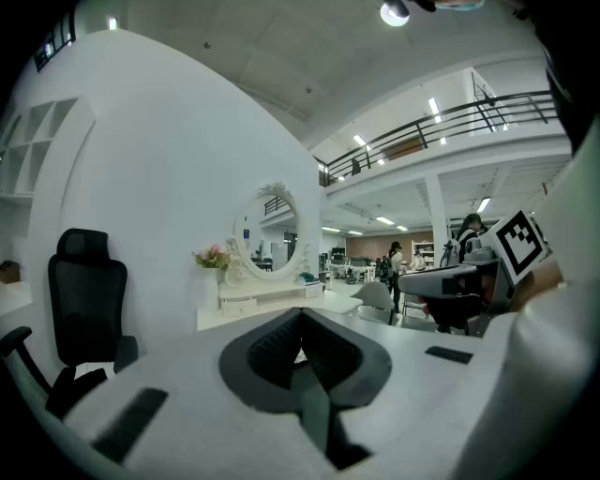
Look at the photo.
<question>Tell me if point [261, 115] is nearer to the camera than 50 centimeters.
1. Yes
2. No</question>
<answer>2.</answer>
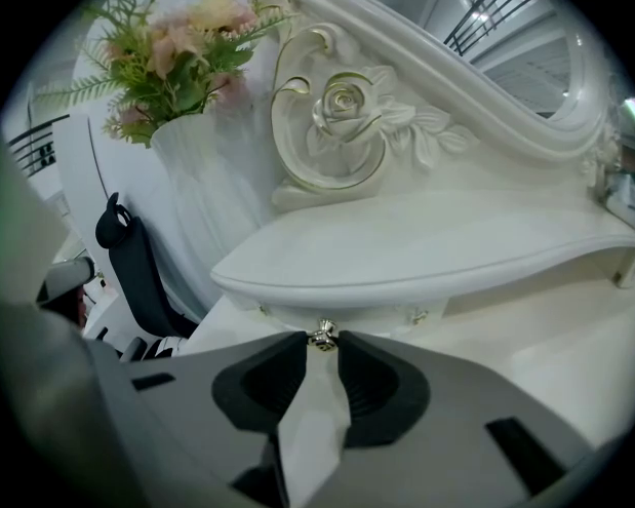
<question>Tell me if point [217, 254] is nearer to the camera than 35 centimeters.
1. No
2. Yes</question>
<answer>2.</answer>
